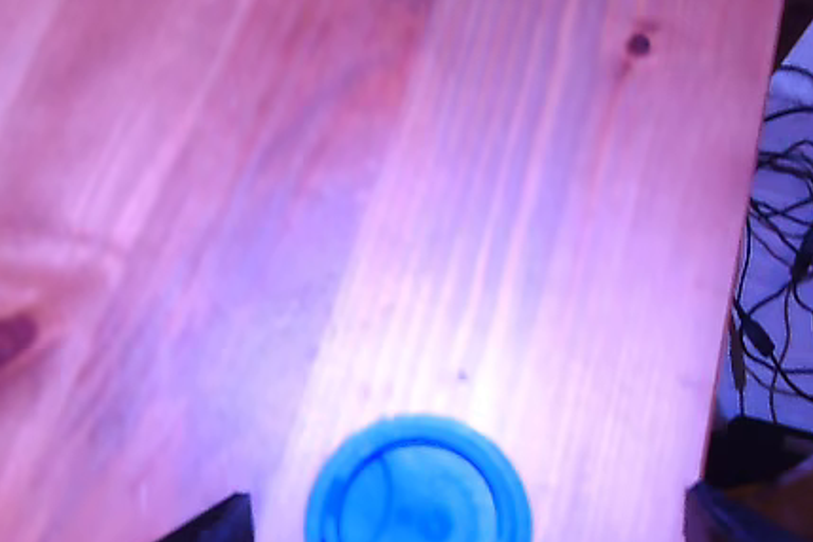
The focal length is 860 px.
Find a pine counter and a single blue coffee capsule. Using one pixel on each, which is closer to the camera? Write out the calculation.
Pine counter: pixel (199, 148), depth ≈ 19.9 cm
Single blue coffee capsule: pixel (419, 527), depth ≈ 13.6 cm
Depths: 13.6 < 19.9
Closer: single blue coffee capsule
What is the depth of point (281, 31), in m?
0.21
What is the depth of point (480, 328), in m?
0.19
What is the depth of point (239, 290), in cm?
18.8
